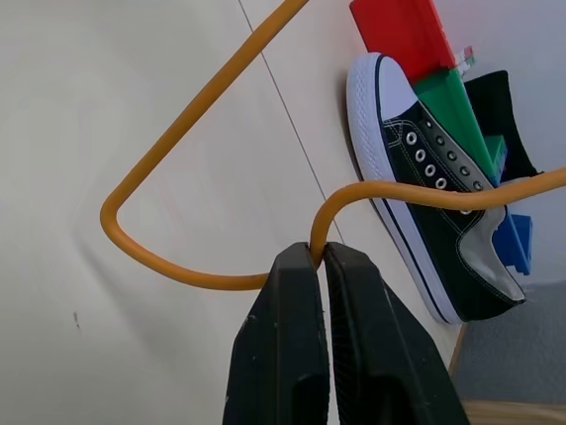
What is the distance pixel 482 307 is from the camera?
365 millimetres

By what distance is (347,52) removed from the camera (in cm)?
38.3

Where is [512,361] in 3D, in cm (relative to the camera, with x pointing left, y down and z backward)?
(-28.6, 18.6, -48.6)

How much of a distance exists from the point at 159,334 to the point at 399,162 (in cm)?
23.7

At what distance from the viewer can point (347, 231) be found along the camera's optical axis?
298 millimetres

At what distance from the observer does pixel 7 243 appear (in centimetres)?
12.2

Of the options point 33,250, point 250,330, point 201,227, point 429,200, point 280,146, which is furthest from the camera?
point 280,146

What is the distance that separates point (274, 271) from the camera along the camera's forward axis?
0.261 feet

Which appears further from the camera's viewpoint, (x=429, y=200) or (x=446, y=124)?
(x=446, y=124)

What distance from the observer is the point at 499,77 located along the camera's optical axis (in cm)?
52.6

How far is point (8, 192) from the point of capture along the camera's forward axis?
0.414 ft

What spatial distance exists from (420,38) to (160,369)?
0.379 metres

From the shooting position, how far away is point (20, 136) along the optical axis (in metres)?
0.134

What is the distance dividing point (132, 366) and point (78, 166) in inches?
3.04

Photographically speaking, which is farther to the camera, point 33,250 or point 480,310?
point 480,310

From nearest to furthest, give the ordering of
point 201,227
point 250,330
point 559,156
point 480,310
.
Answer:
point 250,330 < point 201,227 < point 480,310 < point 559,156

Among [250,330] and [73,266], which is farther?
[73,266]

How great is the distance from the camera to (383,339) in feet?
0.207

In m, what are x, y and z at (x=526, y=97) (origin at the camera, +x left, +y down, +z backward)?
(-0.322, -0.152, -0.522)

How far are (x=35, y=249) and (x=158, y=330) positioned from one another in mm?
55

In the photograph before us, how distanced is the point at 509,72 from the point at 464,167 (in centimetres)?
26.9

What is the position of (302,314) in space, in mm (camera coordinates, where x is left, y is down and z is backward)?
(-3, 18, -67)

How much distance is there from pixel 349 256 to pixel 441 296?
317 mm
